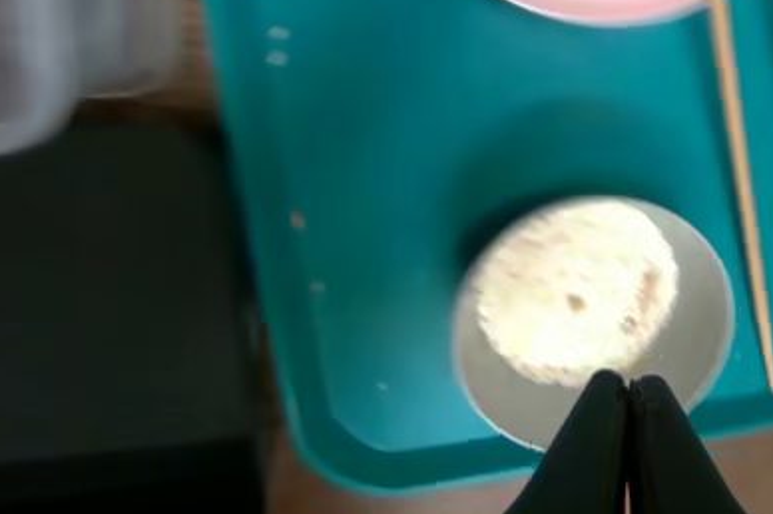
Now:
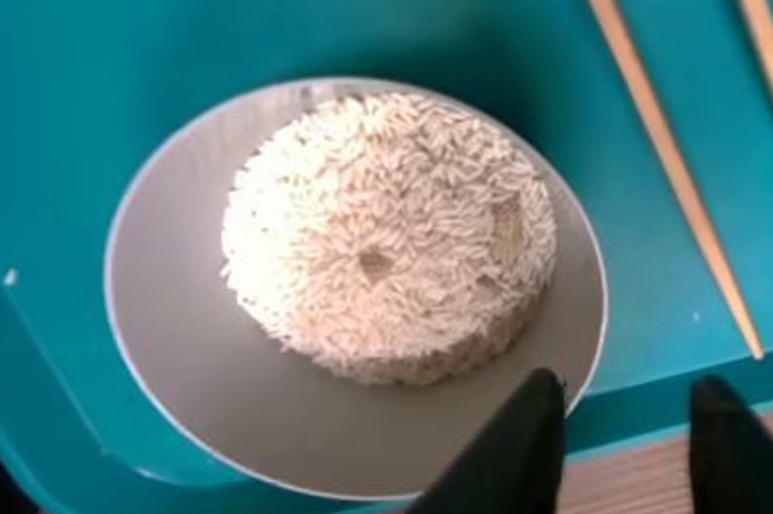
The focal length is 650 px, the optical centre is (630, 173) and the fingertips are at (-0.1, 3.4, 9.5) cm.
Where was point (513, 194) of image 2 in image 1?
[658, 269]
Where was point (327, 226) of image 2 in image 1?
[551, 276]
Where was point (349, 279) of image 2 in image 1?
[558, 312]
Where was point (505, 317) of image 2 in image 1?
[635, 347]
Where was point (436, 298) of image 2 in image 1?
[602, 329]
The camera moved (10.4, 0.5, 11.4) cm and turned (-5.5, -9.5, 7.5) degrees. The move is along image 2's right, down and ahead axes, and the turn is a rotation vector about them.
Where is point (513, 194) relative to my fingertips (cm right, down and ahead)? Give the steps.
In image 1: (658, 269)
Lens distortion: small
Without the rotation = (658, 269) rotated by (5.5, 9.5, -7.5) degrees = (775, 196)
Shift in x = 775 − 513 = 262 px
Pixels from centre = 775 − 630 = 145 px
Depth = (focal length × move right − pixels from centre × move ahead) / shift = (650 × 10.4 − 145 × 11.4) / 262 = (6760 − 1653) / 262 = 5107 / 262 = 19.5 cm
Right of the camera = (x − centre x) × depth / focal length = (513 − 630) × 19.5 / 650 = -3.5 cm
Down from the camera = (y − centre y) × depth / focal length = (194 − 173) × 19.5 / 650 = 0.6 cm
Offset = (right, down, depth) − fingertips = (-3.5, 0.6, 19.5) − (-0.1, 3.4, 9.5) = (-3.4, -2.8, 10.0) cm
Would the fingertips close on that exact spot? no
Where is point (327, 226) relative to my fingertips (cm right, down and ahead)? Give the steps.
In image 1: (551, 276)
Lens distortion: small
Without the rotation = (551, 276) rotated by (5.5, 9.5, -7.5) degrees = (669, 215)
Shift in x = 669 − 327 = 342 px
Pixels from centre = 669 − 630 = 39 px
Depth = (focal length × move right − pixels from centre × move ahead) / shift = (650 × 10.4 − 39 × 11.4) / 342 = (6760 − 444.6) / 342 = 6315.4 / 342 = 18.5 cm
Right of the camera = (x − centre x) × depth / focal length = (327 − 630) × 18.5 / 650 = -8.6 cm
Down from the camera = (y − centre y) × depth / focal length = (226 − 173) × 18.5 / 650 = 1.5 cm
Offset = (right, down, depth) − fingertips = (-8.6, 1.5, 18.5) − (-0.1, 3.4, 9.5) = (-8.5, -1.9, 9.0) cm
Would the fingertips close on that exact spot? no
